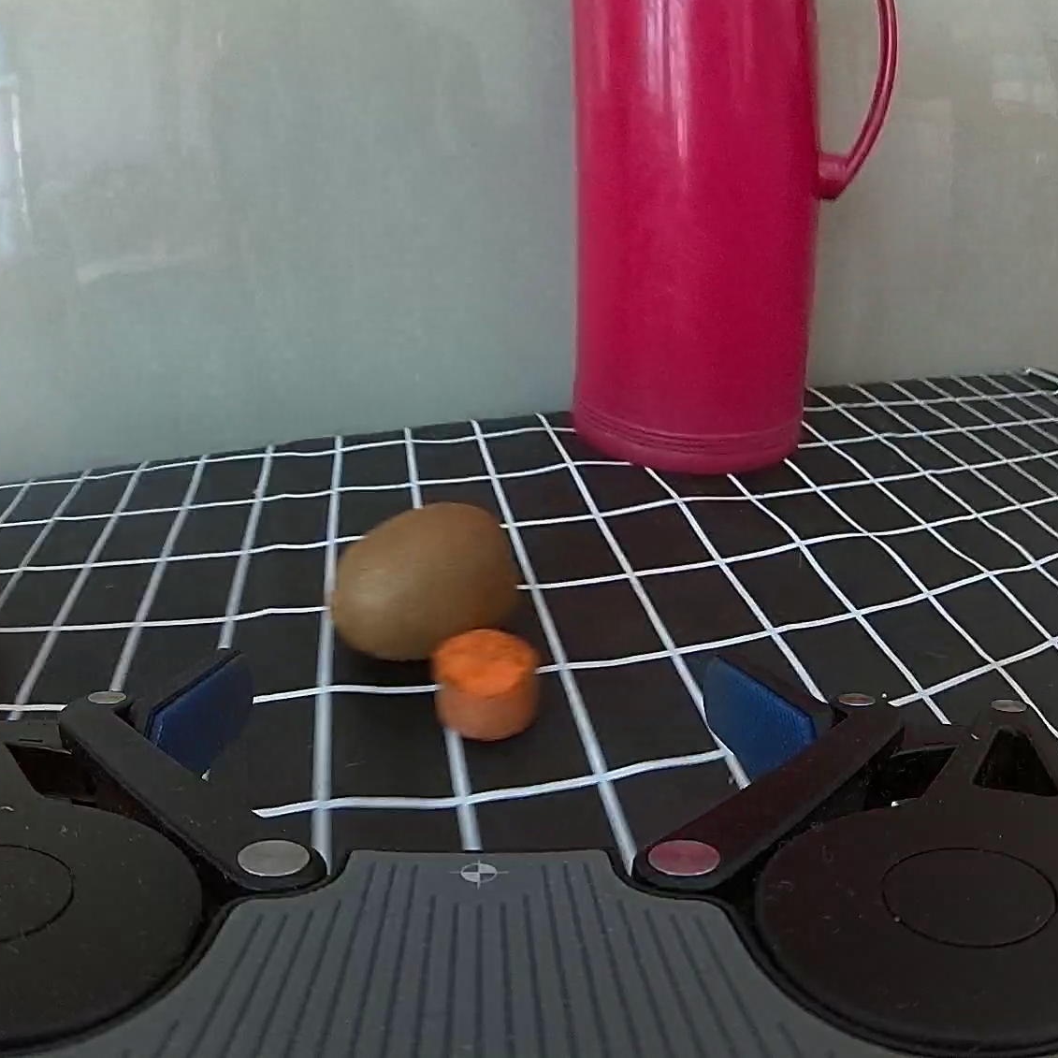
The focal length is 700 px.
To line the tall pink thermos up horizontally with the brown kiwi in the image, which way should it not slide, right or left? right
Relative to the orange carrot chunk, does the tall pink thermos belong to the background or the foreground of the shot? the background
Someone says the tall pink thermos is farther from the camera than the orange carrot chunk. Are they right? yes
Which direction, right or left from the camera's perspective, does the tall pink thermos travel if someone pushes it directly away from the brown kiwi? right
